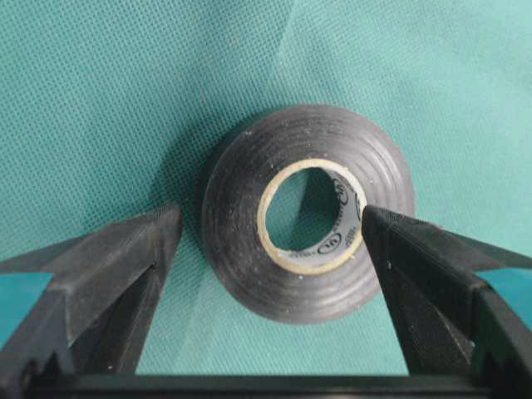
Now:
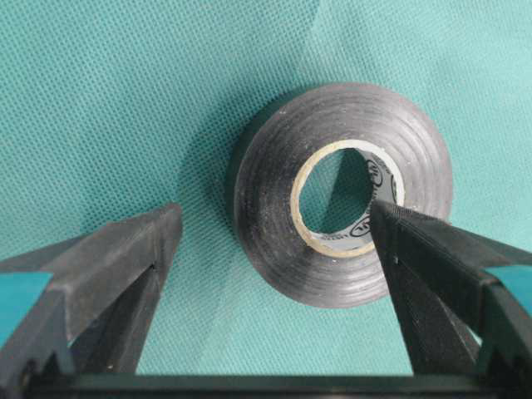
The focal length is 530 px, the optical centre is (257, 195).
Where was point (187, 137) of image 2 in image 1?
[157, 158]
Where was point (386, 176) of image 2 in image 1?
[351, 195]
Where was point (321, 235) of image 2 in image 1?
[288, 252]
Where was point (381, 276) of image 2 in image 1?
[348, 291]
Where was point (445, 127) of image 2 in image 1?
[407, 148]
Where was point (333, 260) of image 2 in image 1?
[300, 277]
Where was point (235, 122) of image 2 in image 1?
[204, 143]
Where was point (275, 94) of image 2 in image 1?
[243, 116]
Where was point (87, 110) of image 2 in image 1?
[59, 131]
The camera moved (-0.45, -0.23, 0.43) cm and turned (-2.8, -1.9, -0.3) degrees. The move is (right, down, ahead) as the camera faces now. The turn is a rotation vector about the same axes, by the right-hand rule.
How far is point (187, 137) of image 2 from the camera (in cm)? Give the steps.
In image 1: (157, 158)
Lens distortion: small
Corrected for the turn = (157, 158) rotated by (2.8, 1.9, 0.3) degrees = (175, 132)
Parallax in x = 175 - 187 = -12 px
Pixels from centre = 175 - 257 = -82 px
Depth = (focal length * move right - pixels from centre * move ahead) / parallax = (530 * (-0.45) - (-82) * 0.43) / (-12) = (-238.5 - (-35.26)) / (-12) = -203.24 / (-12) = 16.9 cm
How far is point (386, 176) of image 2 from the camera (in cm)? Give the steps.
In image 1: (351, 195)
Lens distortion: small
Corrected for the turn = (351, 195) rotated by (2.8, 1.9, 0.3) degrees = (369, 170)
Parallax in x = 369 - 386 = -17 px
Pixels from centre = 369 - 257 = 112 px
Depth = (focal length * move right - pixels from centre * move ahead) / parallax = (530 * (-0.45) - 112 * 0.43) / (-17) = (-238.5 - 48.16) / (-17) = -286.66 / (-17) = 16.9 cm
